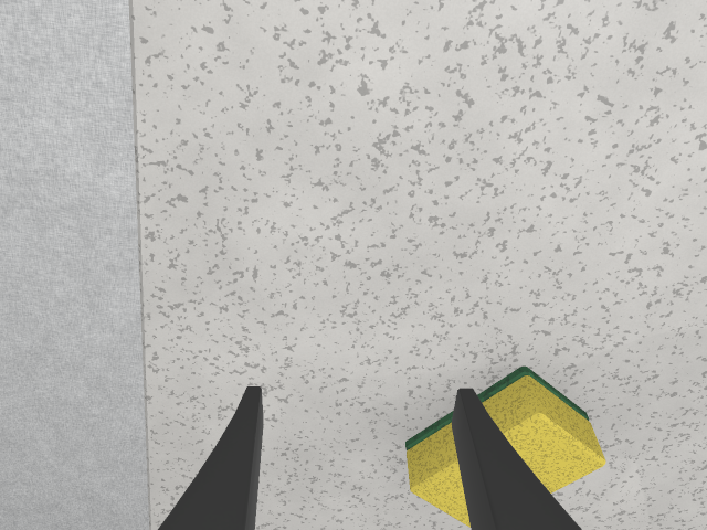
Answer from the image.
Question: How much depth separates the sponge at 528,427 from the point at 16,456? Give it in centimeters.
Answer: 121.3

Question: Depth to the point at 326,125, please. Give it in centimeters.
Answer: 26.8

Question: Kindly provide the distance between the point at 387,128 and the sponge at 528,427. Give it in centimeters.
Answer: 16.7

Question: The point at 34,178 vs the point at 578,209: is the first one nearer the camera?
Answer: No.

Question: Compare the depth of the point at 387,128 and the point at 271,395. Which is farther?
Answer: point at 271,395

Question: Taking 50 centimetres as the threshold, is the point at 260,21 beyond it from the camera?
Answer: No.

